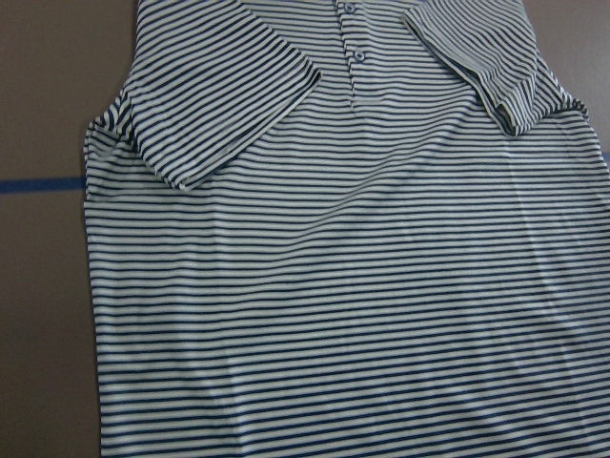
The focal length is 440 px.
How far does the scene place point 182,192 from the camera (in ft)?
1.055

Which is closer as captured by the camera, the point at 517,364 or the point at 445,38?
the point at 517,364

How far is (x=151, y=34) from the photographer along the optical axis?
35.2 cm

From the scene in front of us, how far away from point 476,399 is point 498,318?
2.59 inches

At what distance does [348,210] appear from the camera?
345mm

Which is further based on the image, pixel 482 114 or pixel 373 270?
pixel 482 114

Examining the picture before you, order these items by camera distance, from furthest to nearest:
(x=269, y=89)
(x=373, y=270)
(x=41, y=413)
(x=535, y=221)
(x=535, y=221) > (x=269, y=89) > (x=373, y=270) > (x=41, y=413)

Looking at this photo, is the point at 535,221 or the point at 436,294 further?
the point at 535,221

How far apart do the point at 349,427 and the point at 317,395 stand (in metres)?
0.030

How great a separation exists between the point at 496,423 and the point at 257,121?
0.288 m

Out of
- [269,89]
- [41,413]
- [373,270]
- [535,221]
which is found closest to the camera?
[41,413]

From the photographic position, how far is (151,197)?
31.5 centimetres

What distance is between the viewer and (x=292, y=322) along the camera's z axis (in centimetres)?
31.2

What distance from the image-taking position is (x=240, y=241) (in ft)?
1.048

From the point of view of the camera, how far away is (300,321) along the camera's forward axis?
12.35 inches

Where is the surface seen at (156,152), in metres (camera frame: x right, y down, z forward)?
(-0.107, -0.057, 0.320)

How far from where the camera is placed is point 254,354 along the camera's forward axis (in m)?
0.299

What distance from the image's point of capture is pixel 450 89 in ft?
1.347

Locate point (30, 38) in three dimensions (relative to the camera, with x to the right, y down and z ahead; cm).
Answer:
(-20.8, -14.6, 33.3)

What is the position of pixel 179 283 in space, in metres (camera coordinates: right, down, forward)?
(-0.085, 0.035, 0.301)

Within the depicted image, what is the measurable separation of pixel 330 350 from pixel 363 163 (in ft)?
0.493

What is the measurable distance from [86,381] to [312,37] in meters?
0.322

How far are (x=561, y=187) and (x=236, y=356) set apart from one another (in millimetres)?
322
